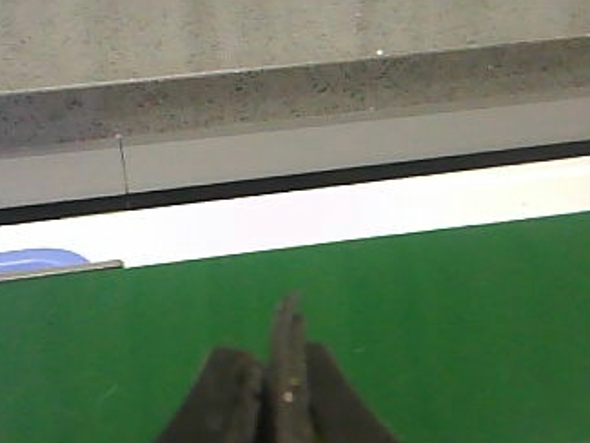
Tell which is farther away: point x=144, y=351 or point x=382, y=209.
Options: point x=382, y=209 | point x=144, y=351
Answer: point x=382, y=209
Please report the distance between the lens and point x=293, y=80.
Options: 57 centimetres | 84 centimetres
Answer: 57 centimetres
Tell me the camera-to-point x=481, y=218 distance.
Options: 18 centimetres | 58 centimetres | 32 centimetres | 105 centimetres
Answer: 58 centimetres
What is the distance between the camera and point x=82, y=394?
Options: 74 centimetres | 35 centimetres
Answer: 35 centimetres
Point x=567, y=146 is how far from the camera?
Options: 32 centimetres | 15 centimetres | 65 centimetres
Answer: 65 centimetres
